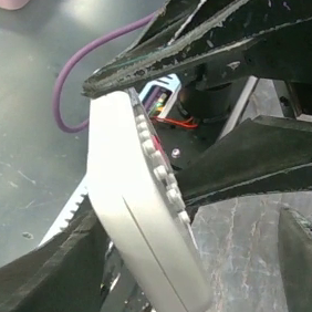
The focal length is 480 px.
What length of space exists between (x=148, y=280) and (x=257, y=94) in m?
0.536

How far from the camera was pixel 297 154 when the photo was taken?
0.196 m

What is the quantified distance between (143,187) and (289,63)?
0.383 feet

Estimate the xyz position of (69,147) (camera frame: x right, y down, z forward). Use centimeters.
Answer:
(-10.0, -1.0, 57.1)

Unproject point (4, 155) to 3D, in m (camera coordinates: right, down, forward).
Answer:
(-0.172, 0.000, 0.563)

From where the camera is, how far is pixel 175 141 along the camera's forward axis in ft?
1.879

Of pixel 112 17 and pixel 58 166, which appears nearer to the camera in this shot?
pixel 58 166

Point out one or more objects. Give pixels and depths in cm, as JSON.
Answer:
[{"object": "remote control", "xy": [143, 196], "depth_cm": 11.7}]

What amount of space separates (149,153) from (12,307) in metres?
0.075

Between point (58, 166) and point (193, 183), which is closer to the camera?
point (193, 183)

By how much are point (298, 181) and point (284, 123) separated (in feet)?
0.129

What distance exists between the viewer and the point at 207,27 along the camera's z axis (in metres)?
0.168

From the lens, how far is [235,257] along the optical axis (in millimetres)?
496

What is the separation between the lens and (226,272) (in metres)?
0.487

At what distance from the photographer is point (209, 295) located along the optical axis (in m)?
0.133

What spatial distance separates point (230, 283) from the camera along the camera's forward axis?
18.88 inches

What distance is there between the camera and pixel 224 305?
467 millimetres
